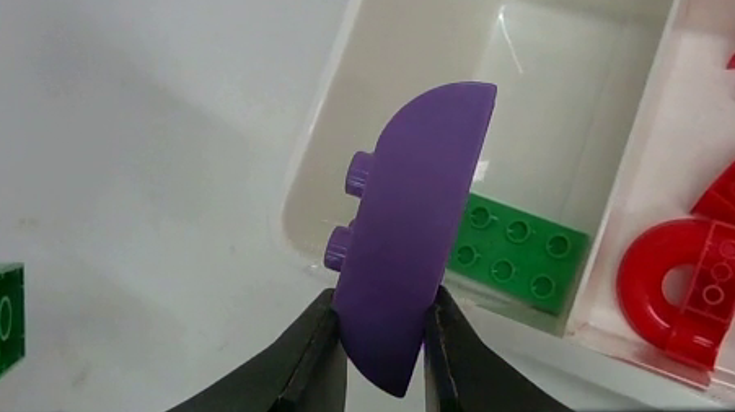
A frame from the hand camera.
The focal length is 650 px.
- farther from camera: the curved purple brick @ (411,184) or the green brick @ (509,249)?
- the green brick
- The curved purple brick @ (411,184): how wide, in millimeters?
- 18 mm
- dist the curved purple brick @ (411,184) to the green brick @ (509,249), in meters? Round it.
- 0.13 m
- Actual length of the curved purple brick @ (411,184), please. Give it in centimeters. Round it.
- 5 cm
